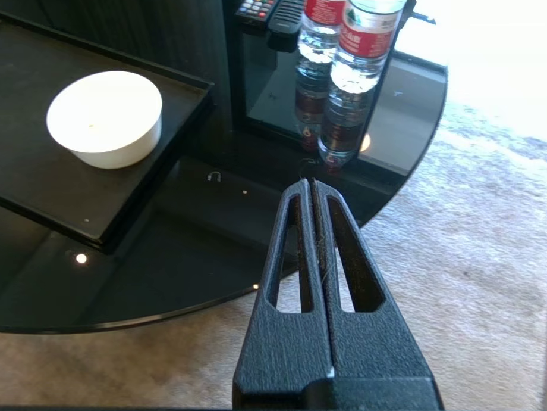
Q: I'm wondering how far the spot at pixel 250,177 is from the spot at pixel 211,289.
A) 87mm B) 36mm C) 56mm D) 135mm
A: D)
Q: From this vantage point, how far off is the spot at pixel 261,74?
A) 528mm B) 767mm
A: A)
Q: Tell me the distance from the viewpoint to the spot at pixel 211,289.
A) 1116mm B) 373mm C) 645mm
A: B)
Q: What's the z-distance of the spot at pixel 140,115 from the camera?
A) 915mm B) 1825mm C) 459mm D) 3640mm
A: C)
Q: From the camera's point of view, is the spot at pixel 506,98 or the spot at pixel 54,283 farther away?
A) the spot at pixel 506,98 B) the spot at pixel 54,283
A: A)
